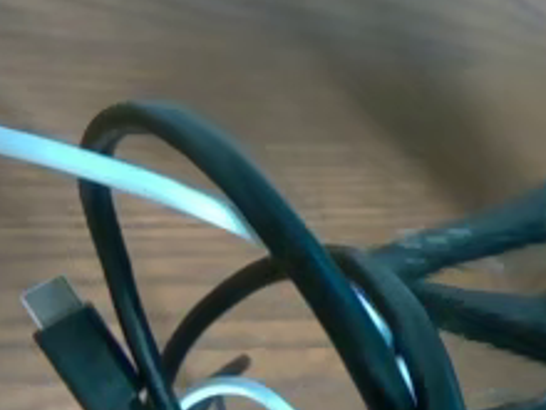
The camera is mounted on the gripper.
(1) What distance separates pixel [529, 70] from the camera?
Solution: about 60.7 cm
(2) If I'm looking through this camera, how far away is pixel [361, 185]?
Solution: about 48.2 cm
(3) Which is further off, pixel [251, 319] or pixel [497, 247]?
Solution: pixel [251, 319]
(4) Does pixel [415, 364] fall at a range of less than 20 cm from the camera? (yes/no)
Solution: yes
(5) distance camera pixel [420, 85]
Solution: about 53.3 cm
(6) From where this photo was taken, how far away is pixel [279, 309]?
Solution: about 43.0 cm
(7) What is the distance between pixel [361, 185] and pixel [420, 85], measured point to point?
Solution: about 9.7 cm
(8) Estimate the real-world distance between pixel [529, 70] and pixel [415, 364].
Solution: about 56.0 cm
